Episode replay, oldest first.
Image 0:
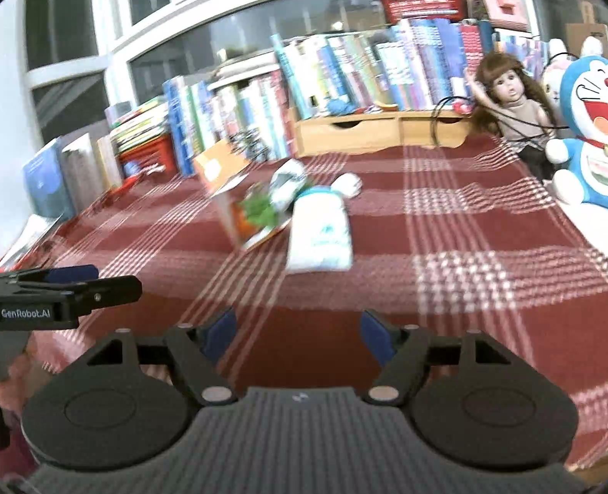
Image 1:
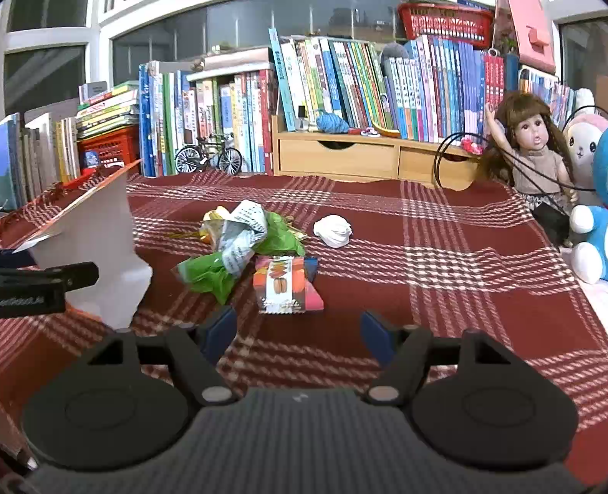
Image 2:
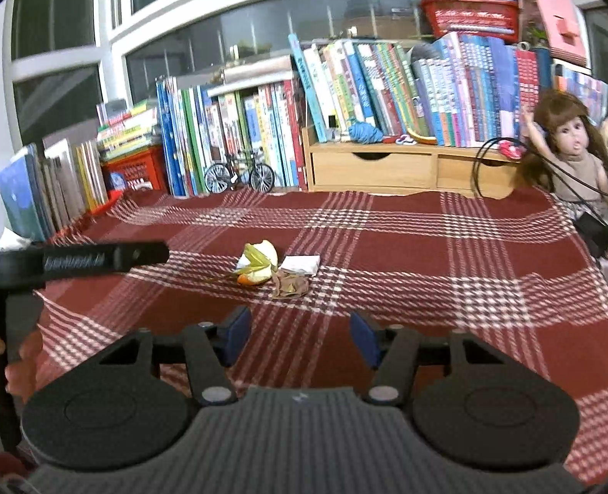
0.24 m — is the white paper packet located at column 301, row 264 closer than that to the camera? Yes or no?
no
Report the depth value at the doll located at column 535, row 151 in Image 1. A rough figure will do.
0.35 m
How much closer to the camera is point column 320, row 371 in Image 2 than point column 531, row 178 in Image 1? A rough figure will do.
0.16 m
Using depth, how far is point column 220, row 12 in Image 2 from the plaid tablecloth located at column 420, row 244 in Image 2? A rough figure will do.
0.82 m
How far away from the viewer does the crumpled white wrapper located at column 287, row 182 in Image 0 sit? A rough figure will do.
0.32 m
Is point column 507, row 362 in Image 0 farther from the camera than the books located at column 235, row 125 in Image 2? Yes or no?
no
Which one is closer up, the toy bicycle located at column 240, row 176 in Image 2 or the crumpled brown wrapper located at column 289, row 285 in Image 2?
the crumpled brown wrapper
